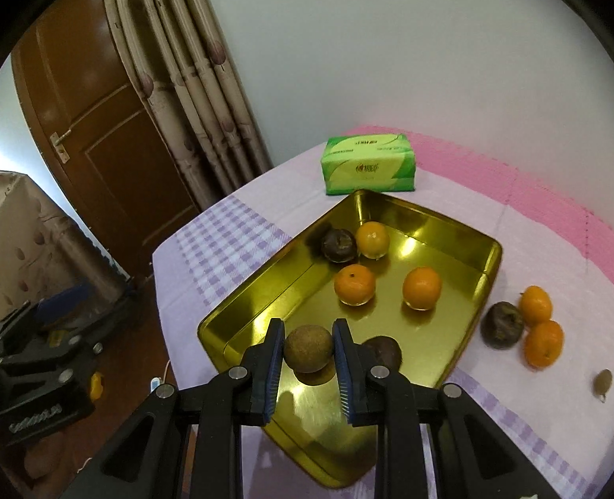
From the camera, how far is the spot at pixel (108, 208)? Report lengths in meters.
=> approx. 0.928 meters
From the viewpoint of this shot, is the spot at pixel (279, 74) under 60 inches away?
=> yes
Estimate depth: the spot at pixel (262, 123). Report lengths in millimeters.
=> approx. 1012 millimeters
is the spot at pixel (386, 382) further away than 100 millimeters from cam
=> no
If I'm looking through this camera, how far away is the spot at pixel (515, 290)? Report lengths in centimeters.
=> approx. 18.1 centimeters
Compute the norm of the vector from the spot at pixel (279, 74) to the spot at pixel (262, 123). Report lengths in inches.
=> approx. 13.3 inches
